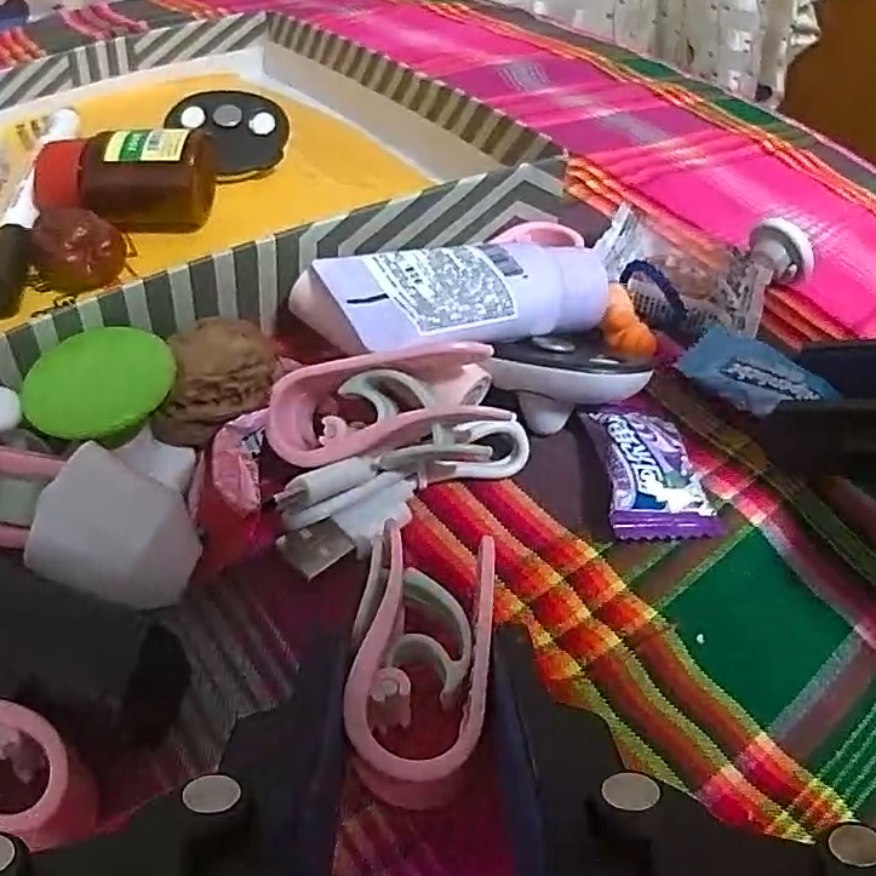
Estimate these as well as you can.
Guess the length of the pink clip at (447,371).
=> 1.9 inches
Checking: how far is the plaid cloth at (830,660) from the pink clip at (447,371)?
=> 4.0 inches
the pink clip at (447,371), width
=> 0.7 inches
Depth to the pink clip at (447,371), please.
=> 6.0 inches
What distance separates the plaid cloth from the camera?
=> 5.3 inches
